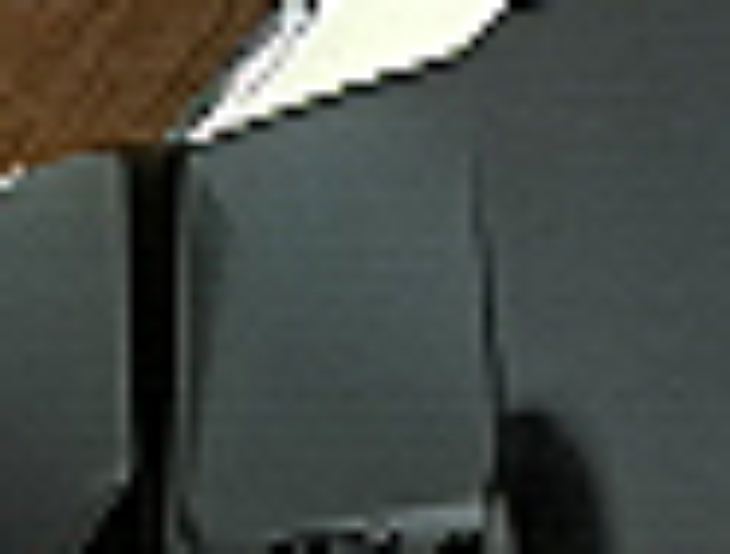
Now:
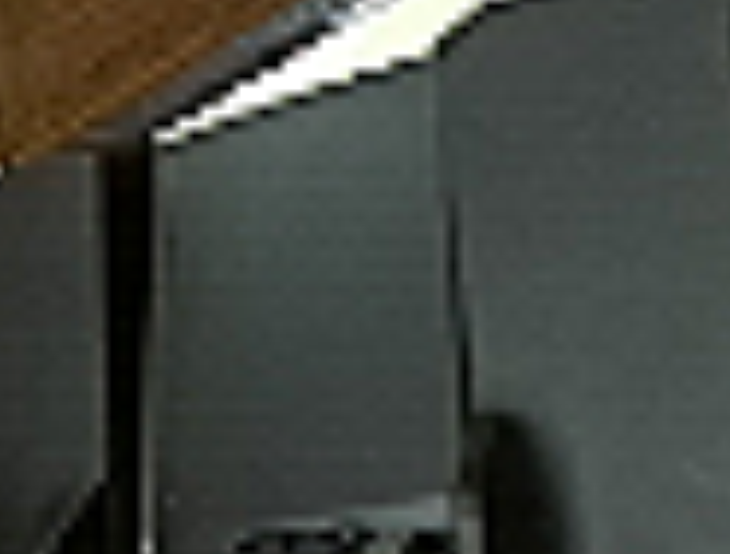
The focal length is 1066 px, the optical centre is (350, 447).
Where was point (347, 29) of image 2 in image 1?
hidden
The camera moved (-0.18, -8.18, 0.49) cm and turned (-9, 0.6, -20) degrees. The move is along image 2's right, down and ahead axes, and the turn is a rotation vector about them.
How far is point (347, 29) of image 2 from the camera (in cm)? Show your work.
Same point in image 1: hidden, so can't triangulate
Depth by eye ≈ 79.9 cm
